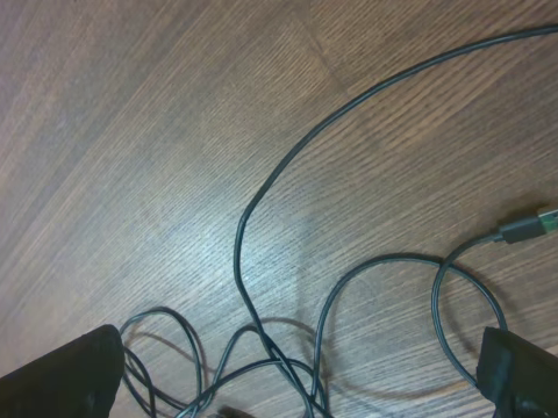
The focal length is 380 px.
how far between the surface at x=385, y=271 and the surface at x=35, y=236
Going straight from the surface at x=385, y=271 to the surface at x=35, y=236 covers 32.5 cm.

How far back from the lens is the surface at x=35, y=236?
Along the camera's viewing axis, the surface at x=35, y=236 is 36.5 cm out.

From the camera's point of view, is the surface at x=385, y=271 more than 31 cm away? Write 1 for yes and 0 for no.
0

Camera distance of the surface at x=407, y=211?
The camera sees the surface at x=407, y=211 at a depth of 19.7 cm.

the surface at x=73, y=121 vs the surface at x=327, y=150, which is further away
Out of the surface at x=73, y=121 and the surface at x=327, y=150, the one further from the camera is the surface at x=73, y=121.

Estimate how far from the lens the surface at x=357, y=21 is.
The distance from the camera to the surface at x=357, y=21 is 19.5 cm.

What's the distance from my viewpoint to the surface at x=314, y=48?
The camera sees the surface at x=314, y=48 at a depth of 20.9 cm.

